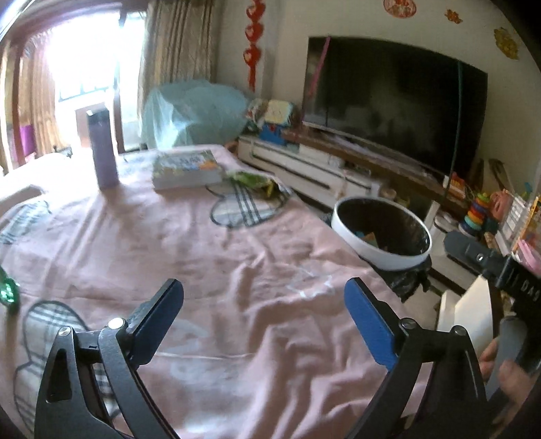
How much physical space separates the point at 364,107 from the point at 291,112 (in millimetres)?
567

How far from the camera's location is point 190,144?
4.745 feet

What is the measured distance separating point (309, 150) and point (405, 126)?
639mm

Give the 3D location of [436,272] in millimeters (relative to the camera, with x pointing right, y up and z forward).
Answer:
(906, -283, 860)

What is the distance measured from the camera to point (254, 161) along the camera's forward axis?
1.646 meters

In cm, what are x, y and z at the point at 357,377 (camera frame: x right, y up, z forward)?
(8.3, -14.7, 14.5)

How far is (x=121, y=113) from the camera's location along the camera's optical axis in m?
1.729

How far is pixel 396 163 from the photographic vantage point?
102.6 cm

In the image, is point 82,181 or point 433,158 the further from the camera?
point 433,158

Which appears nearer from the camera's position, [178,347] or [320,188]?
[178,347]

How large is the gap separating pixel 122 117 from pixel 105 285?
2486mm

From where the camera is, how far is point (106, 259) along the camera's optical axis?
22.6cm

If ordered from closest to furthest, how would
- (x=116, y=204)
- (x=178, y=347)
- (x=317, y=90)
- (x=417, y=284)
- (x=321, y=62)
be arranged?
(x=178, y=347), (x=417, y=284), (x=116, y=204), (x=321, y=62), (x=317, y=90)

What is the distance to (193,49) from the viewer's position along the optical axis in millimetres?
1762

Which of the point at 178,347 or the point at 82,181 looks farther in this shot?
the point at 82,181

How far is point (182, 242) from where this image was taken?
0.926 feet

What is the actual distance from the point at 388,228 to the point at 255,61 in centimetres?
189.7

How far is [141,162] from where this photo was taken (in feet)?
1.734

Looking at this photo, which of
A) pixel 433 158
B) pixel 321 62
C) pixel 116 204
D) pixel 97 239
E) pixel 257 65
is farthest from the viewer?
pixel 257 65

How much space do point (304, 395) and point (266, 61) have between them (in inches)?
82.58

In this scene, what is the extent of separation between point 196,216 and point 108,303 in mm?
203

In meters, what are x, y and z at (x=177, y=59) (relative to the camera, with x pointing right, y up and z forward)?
(-1.030, 1.830, 1.726)

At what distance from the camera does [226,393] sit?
12.7cm
